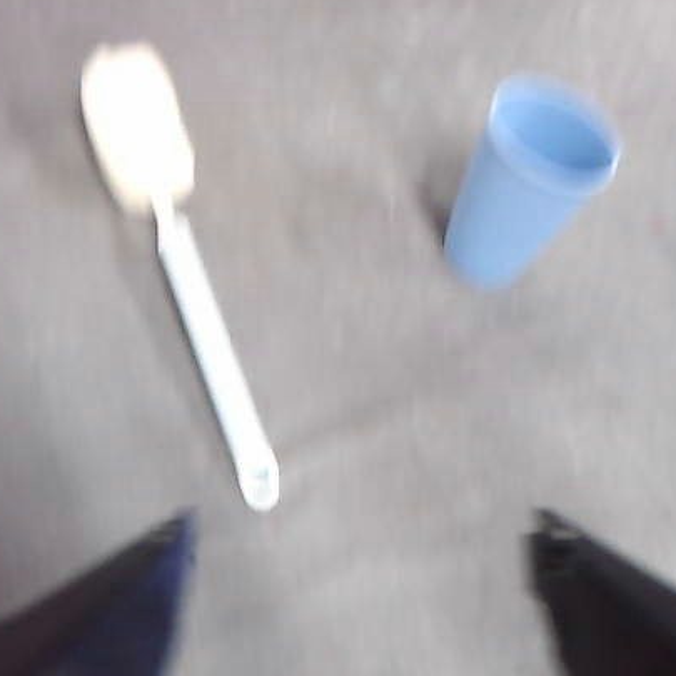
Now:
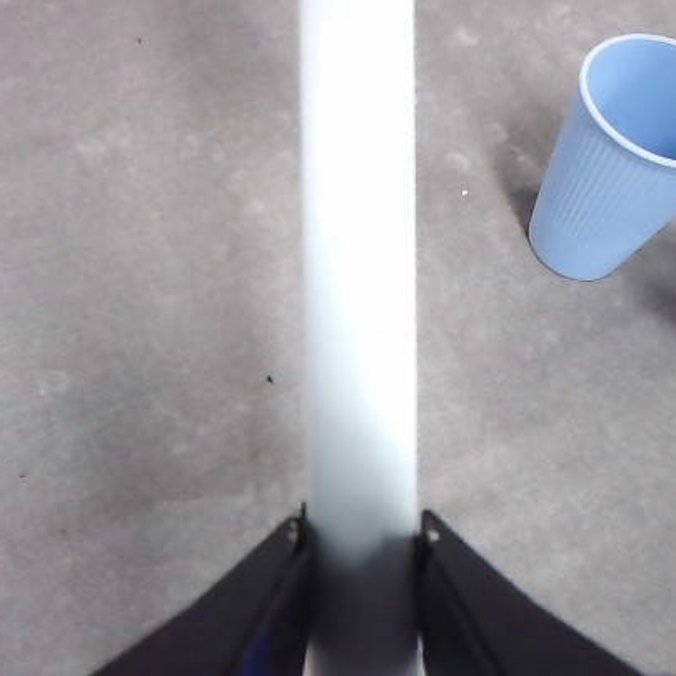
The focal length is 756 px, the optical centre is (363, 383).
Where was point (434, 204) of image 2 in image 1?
[366, 216]
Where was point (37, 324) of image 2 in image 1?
[21, 291]
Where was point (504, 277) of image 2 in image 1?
[423, 278]
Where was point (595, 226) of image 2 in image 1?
[497, 235]
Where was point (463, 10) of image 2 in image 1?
[389, 61]
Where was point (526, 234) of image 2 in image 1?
[441, 245]
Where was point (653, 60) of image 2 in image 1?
[544, 108]
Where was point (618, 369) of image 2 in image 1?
[514, 356]
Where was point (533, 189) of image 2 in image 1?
[446, 210]
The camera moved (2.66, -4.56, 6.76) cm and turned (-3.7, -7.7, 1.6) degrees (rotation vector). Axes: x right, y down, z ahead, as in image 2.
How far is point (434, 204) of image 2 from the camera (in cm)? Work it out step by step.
In image 1: (366, 216)
Lens distortion: small
With the camera's turn undone = (366, 216) rotated by (3.7, 7.7, -1.6) degrees = (464, 161)
Disparity in y = 161 - 204 = -43 px
Pixels from centre = 161 - 383 = -222 px
Depth = (focal length · move down - pixels from centre · move ahead) / disparity = (756 · (-4.56) - (-222) · 6.76) / (-43) = (-3447.36 - (-1500.72)) / (-43) = -1946.64 / (-43) = 45.3 cm
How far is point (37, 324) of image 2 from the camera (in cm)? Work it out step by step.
In image 1: (21, 291)
Lens distortion: small
With the camera's turn undone = (21, 291) rotated by (3.7, 7.7, -1.6) degrees = (132, 255)
Disparity in x = 132 - 37 = 95 px
Pixels from centre = 132 - 363 = -231 px
Depth = (focal length · move right - pixels from centre · move ahead) / disparity = (756 · 2.66 - (-231) · 6.76) / 95 = (2010.96 - (-1561.56)) / 95 = 3572.52 / 95 = 37.6 cm
